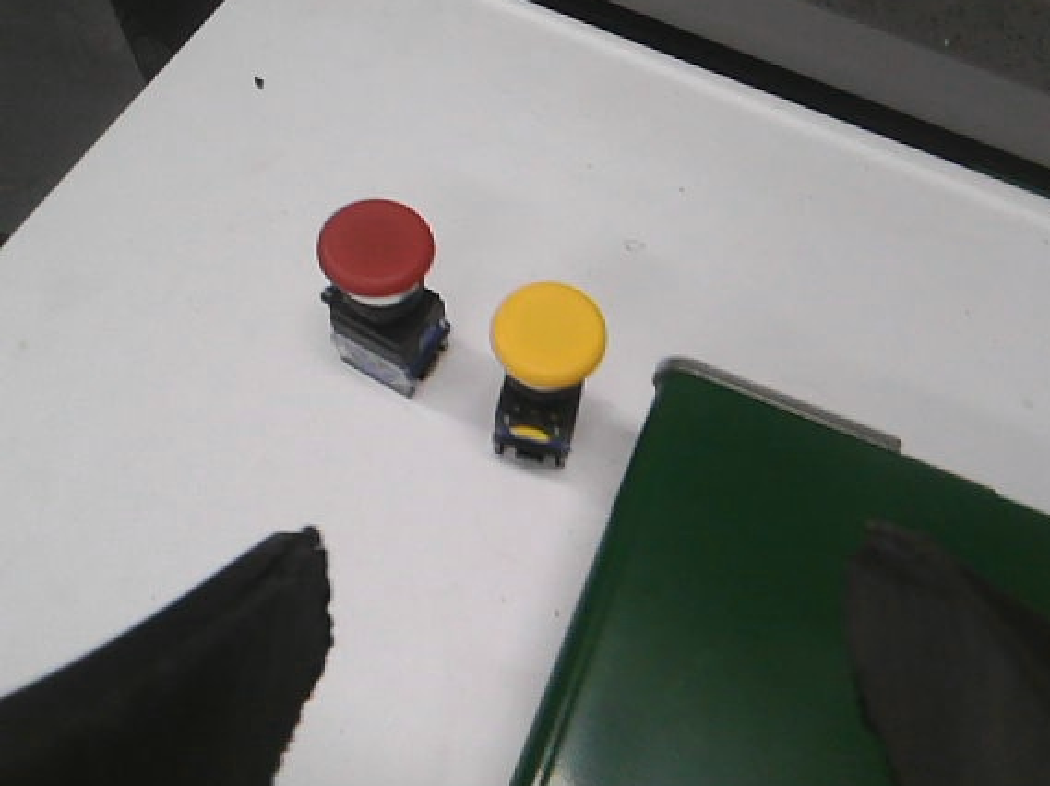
Question: To put the yellow button @ x=547, y=329 where the red button @ x=375, y=248 is, should it go right or left in the photo?
Answer: left

Question: Can you confirm whether the red button @ x=375, y=248 is narrower than 5 centimetres?
Answer: yes

Question: Is the yellow button @ x=547, y=329 too wide for gripper fingers that max out at 2 centimetres?
Answer: yes

